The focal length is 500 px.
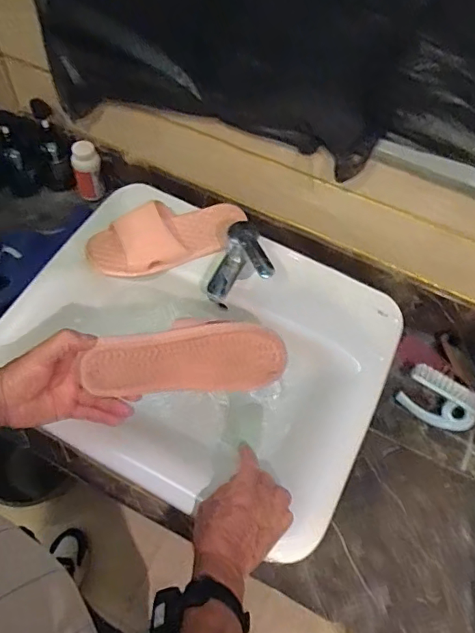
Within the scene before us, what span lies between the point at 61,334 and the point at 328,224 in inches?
19.29

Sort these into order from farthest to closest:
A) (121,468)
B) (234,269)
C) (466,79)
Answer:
(234,269), (121,468), (466,79)

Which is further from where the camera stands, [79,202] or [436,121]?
[79,202]

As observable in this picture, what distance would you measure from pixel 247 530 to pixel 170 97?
0.593 metres

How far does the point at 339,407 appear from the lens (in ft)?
2.382

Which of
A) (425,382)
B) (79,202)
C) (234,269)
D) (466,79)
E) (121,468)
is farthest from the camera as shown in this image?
(79,202)

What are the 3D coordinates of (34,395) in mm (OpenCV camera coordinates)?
(-225, 88, 539)

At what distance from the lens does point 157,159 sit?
2.872ft

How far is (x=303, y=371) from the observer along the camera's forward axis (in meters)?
0.773

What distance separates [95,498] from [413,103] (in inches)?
52.32

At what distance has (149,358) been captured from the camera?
573mm

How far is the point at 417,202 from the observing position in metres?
0.723

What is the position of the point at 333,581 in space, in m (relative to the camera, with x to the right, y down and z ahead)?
(0.132, 0.368, 0.697)

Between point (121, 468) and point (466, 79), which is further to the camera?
point (121, 468)

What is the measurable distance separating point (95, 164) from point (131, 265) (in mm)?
269

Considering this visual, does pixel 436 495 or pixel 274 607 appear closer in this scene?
pixel 436 495

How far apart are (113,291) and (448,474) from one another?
1.968 feet

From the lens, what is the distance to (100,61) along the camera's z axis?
715 millimetres

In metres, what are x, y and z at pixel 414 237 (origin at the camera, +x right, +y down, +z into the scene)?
(0.273, -0.124, 0.785)

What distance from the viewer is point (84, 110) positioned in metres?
0.832

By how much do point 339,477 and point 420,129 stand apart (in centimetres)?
45.0

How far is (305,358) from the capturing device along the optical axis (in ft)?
2.545

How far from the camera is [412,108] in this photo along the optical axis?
584mm
